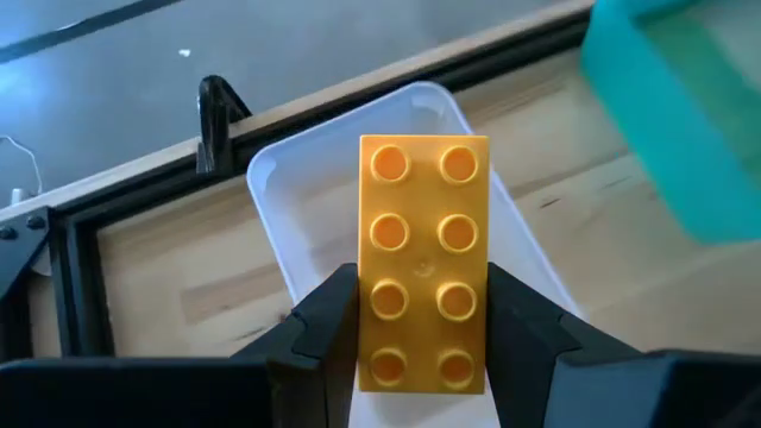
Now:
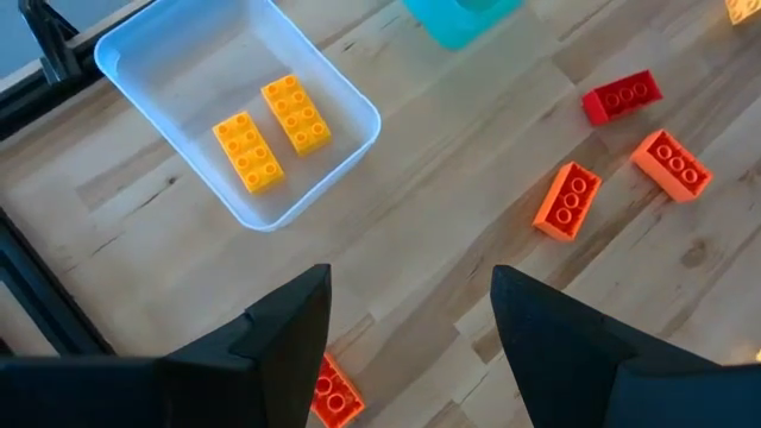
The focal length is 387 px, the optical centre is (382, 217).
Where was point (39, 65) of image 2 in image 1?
[195, 149]
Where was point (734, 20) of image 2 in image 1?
out of view
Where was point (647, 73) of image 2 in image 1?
out of view
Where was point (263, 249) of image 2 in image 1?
out of view
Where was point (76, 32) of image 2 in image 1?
[247, 114]
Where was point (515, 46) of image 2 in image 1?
out of view
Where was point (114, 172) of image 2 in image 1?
[226, 286]
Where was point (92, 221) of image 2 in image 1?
[183, 338]
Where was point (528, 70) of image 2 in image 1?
out of view
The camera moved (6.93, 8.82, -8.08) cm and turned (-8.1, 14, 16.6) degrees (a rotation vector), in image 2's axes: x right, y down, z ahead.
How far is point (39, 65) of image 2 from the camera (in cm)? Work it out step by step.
In image 1: (195, 149)
Lens distortion: small
Corrected for the turn = (195, 149) rotated by (8.1, -14, -16.6) degrees = (29, 158)
Parallax in y = 158 − 65 = 93 px
Pixels from centre = 158 − 217 = -59 px
Depth = (focal length × move down − pixels from centre × move ahead) / parallax = (387 × 8.82 − (-59) × (-8.08)) / 93 = (3413.34 − 476.72) / 93 = 2936.62 / 93 = 31.6 cm
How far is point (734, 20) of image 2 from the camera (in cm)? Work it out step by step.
In image 1: out of view, so can't triangulate
Depth ≈ 41.1 cm
